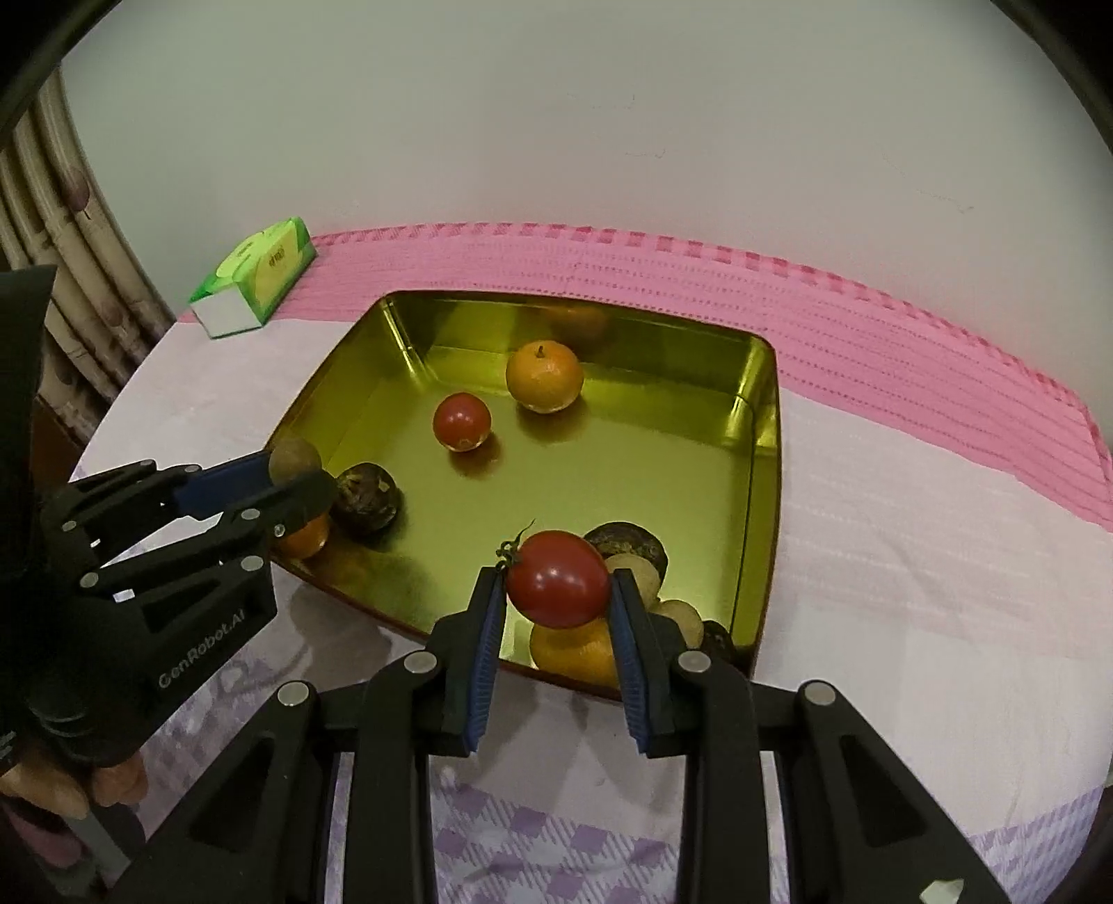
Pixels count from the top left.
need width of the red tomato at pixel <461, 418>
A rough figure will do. Approx. 0.03 meters
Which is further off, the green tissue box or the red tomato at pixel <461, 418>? The green tissue box
